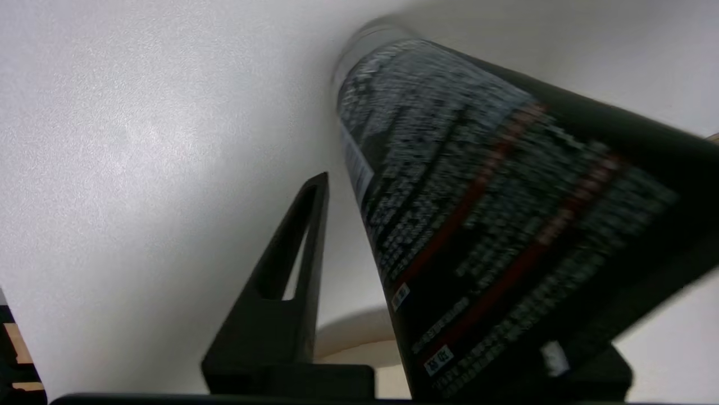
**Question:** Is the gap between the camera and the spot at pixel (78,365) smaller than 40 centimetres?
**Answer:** yes

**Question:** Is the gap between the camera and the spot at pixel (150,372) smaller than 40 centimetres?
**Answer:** yes

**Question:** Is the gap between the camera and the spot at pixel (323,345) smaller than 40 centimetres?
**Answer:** yes

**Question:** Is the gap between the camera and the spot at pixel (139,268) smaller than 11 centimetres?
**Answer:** no

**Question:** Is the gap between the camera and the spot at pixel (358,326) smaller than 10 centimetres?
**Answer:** no

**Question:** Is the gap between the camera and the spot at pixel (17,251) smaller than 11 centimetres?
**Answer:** no

